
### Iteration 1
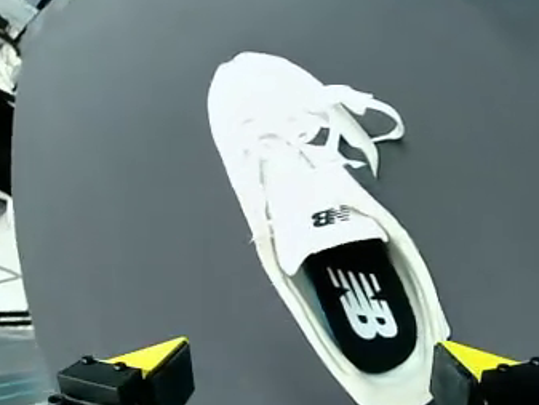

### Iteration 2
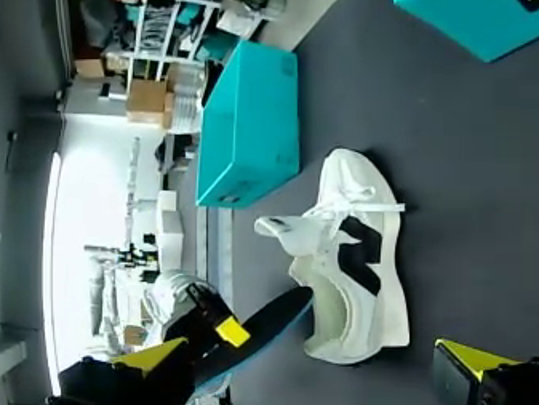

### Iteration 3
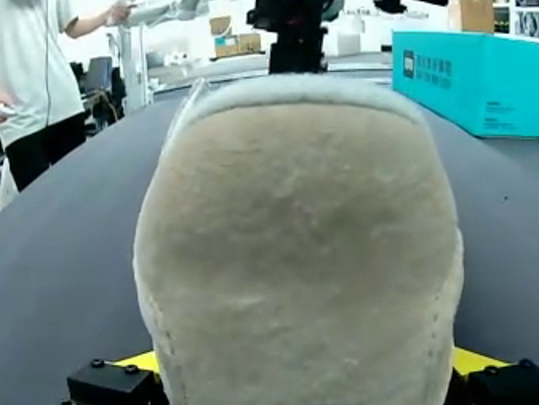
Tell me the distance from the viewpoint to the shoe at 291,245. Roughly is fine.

57 mm

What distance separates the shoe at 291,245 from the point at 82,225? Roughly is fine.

296 mm

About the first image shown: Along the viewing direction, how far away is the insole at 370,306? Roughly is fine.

208 mm

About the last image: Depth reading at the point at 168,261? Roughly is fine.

61 mm

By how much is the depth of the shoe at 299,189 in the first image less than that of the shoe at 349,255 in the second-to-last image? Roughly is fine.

205 mm

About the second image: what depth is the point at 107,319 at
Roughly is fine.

2327 mm

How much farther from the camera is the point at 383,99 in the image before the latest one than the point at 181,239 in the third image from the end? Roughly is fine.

143 mm

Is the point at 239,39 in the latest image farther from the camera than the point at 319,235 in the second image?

Yep

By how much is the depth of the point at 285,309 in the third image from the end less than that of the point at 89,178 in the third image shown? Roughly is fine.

147 mm

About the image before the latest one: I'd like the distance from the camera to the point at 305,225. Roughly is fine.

395 mm

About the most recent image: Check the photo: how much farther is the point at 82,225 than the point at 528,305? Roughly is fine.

152 mm

